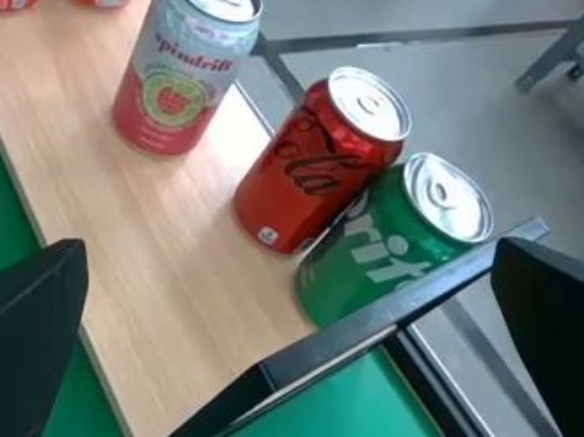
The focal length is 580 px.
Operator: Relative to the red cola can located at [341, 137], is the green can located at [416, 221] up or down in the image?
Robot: Down.
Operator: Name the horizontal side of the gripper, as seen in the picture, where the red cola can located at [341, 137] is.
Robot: Right.
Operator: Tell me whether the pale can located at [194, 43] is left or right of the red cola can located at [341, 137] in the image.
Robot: Left.
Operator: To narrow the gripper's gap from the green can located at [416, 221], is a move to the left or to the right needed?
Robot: Right.
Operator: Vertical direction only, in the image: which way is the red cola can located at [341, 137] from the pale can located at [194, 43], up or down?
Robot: Down.
